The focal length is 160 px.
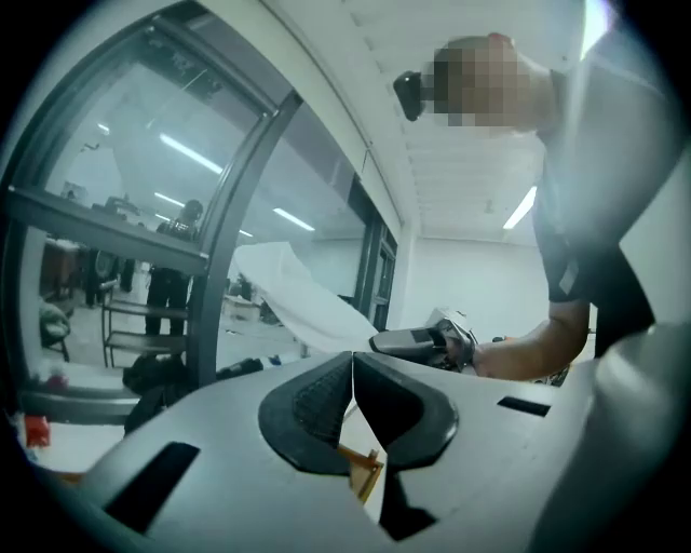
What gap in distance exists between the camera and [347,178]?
1370mm

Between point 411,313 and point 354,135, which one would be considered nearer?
point 354,135

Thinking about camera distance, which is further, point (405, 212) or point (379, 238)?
point (405, 212)

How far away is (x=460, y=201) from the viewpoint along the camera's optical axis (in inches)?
90.33

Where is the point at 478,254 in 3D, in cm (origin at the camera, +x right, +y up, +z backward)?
(283.7, 45.0, -295.8)

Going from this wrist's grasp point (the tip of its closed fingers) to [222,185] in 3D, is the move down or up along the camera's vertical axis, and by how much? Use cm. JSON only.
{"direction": "up", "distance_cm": 41.4}

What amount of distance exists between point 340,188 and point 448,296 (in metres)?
2.964

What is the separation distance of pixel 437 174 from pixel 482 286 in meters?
2.430

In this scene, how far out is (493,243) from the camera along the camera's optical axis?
285.0 cm

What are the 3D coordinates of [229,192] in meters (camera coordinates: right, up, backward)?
(-0.473, 0.330, -0.526)

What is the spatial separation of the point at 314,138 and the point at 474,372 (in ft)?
4.717

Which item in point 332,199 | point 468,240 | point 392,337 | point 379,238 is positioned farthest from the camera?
point 468,240

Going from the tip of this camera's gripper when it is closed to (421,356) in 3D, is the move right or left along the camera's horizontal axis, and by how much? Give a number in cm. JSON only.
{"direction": "right", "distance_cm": 9.1}

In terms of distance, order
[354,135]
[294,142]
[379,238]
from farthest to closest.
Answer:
[379,238]
[354,135]
[294,142]

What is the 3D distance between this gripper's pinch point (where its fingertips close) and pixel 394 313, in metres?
2.770

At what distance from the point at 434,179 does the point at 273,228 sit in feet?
7.553

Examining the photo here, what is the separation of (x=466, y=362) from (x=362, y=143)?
1804 mm

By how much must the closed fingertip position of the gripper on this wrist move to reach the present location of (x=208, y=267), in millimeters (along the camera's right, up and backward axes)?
(-526, 82, -390)

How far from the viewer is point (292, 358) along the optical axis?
4.340 feet

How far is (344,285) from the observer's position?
2.040 meters

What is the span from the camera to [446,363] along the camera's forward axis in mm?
205

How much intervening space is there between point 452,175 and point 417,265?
199.1 centimetres

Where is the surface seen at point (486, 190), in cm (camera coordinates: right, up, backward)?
(207.2, 126.6, -183.4)

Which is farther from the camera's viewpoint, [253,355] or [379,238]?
[379,238]

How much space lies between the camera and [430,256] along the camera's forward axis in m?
3.377

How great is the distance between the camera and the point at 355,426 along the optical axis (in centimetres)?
98.2

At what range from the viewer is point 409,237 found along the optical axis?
9.388 ft
